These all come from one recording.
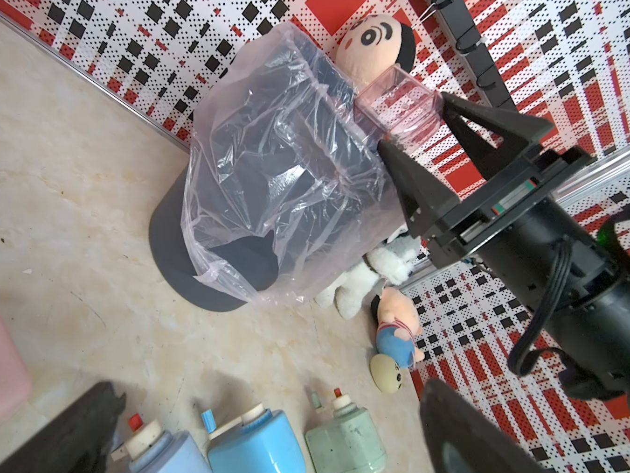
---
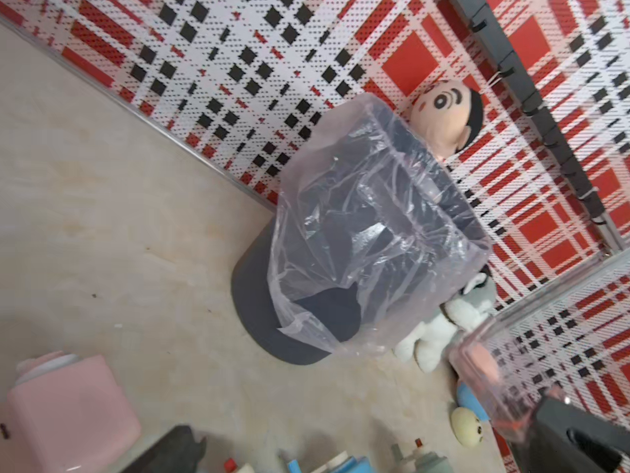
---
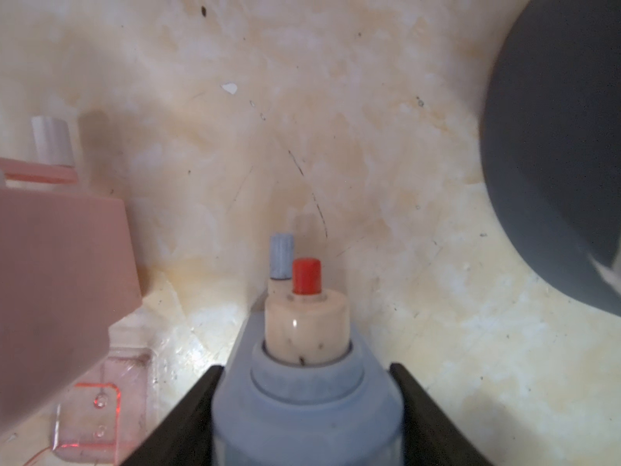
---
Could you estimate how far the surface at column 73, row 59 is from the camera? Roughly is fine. 12 cm
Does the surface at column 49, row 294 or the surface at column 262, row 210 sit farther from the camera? the surface at column 262, row 210
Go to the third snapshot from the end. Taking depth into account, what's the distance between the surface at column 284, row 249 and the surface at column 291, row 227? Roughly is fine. 2 cm
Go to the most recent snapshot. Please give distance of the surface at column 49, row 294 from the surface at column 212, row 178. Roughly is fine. 8 cm
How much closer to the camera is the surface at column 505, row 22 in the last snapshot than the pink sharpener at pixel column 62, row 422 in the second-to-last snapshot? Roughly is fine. 8 cm
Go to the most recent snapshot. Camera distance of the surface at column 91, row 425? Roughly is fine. 14 cm
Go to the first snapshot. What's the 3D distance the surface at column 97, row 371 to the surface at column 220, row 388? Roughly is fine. 14 cm
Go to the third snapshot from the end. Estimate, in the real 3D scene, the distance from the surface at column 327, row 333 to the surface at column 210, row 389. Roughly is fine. 30 cm
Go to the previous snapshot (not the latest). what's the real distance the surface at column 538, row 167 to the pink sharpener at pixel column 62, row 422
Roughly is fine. 79 cm
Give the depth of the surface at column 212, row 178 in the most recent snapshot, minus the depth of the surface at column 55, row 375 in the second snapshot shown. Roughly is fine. -10 cm
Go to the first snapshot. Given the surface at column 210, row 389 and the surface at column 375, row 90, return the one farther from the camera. the surface at column 210, row 389
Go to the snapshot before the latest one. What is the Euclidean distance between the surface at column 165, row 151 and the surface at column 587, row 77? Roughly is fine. 71 cm
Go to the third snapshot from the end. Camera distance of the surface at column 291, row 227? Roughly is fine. 28 cm
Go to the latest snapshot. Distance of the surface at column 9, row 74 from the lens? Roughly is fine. 12 cm
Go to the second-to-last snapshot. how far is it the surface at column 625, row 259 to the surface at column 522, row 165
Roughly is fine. 40 cm
